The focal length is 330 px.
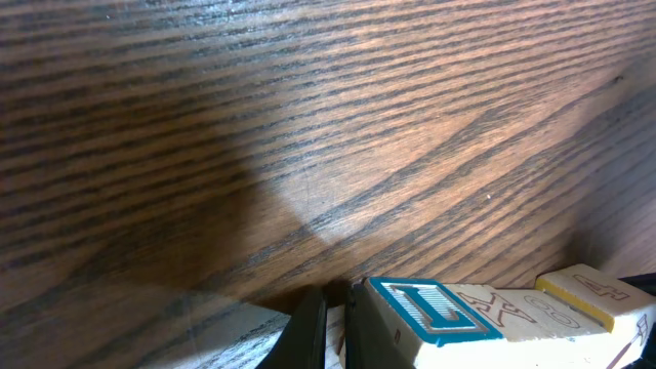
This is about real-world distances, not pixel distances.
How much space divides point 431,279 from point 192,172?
0.274 ft

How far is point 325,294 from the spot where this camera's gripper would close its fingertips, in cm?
0.2

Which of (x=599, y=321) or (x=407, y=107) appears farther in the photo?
(x=599, y=321)

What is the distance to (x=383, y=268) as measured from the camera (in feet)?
0.34

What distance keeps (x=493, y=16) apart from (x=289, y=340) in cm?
9.7

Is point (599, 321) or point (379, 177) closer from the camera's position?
point (379, 177)

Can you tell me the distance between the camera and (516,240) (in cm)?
12.6

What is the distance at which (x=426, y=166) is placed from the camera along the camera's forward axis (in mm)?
97

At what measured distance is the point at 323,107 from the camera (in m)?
0.08

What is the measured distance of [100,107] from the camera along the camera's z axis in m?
0.06

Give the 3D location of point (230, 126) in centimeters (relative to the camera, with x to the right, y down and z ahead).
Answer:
(-2.1, -1.3, 7.2)

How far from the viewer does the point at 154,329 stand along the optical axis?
0.259 feet

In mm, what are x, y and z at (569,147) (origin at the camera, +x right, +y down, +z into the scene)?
(89, -14, 122)

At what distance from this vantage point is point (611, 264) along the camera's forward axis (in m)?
0.16

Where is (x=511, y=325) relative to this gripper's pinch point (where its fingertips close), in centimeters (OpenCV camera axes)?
(5.7, 0.9, 0.5)

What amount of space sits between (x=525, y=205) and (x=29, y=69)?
0.14 metres

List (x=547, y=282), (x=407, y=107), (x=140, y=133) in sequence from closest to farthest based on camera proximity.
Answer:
1. (x=140, y=133)
2. (x=407, y=107)
3. (x=547, y=282)

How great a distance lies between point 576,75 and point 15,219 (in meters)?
0.16

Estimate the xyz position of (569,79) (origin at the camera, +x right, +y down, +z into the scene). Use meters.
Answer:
(0.081, -0.036, 0.111)

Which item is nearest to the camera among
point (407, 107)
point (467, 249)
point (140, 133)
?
point (140, 133)

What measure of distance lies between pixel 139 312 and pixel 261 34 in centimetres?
6.8

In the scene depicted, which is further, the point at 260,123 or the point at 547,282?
the point at 547,282

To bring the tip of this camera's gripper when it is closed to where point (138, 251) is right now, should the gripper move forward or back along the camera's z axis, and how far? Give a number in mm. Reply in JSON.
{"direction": "back", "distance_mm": 23}

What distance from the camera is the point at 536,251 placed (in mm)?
134

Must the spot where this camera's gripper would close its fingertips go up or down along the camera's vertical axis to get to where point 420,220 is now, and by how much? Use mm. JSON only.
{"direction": "up", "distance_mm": 23}

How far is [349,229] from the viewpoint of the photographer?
0.304 ft

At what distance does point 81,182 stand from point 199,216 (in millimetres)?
23
